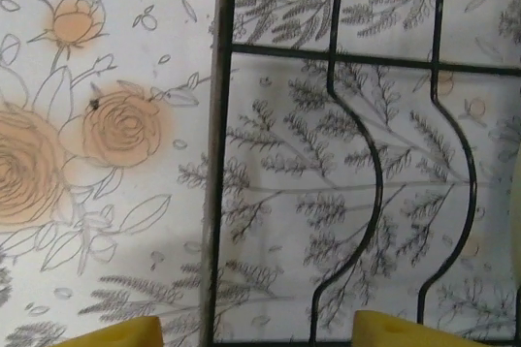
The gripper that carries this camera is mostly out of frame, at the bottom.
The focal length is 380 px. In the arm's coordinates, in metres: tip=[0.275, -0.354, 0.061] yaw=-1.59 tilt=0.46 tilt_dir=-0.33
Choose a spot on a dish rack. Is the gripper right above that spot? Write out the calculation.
Dish rack: pixel (226, 47)
Going straight down, the gripper lands at: (235, 285)
Error right in the picture ≈ -0.003 m
Error up in the picture ≈ 0.085 m
Picture right, in the arm's axes = (cos(yaw), sin(yaw)) = (cos(-1.59), sin(-1.59)) = (-0.019, -1.000)
Picture up, in the arm's axes = (-sin(yaw), cos(yaw)) = (1.000, -0.019)
Move = error right × picture right + error up × picture up = -0.003 × (-0.019, -1.000) + 0.085 × (1.000, -0.019) = (0.085, 0.001) m
Goal = tip + move = (0.275, -0.354) + (0.085, 0.001) = (0.360, -0.353) m
Length of the move = √(0.085² + 0.001²) = 0.085 m
Lined up (within 0.02 m)? 0.085 ≥ 0.02, so no
